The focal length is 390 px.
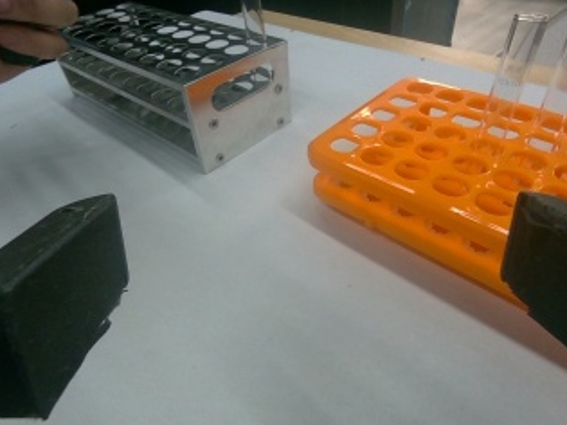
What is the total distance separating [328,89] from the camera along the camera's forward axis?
15.78 inches

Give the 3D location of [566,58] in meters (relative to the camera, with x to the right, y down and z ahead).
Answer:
(0.141, -0.077, 0.193)

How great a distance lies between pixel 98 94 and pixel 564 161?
389 millimetres

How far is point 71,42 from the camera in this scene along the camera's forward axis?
0.359 meters

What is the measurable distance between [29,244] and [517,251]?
93mm

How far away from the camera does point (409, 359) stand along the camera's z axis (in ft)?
0.603

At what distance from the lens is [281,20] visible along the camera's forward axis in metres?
0.626

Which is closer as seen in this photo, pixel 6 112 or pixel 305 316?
pixel 305 316

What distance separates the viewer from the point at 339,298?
212mm

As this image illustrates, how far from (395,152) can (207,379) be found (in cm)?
15.6

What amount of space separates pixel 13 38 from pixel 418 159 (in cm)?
26.8

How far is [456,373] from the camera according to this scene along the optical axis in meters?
0.177

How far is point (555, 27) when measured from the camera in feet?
7.637

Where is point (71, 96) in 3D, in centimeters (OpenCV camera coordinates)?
(-23.7, -13.0, 43.4)

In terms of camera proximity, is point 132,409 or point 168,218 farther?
point 168,218

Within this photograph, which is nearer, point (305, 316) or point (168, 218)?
point (305, 316)

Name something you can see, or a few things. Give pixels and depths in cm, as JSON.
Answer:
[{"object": "metal rack", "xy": [175, 67], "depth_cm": 28.3}]

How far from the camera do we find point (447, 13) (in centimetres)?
179.3
